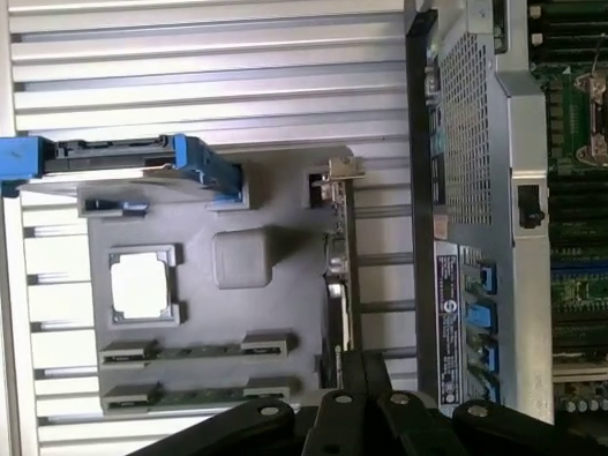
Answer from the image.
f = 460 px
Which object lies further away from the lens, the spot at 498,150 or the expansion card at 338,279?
I'd go with the expansion card at 338,279.
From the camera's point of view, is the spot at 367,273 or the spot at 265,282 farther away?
The spot at 367,273 is deeper.
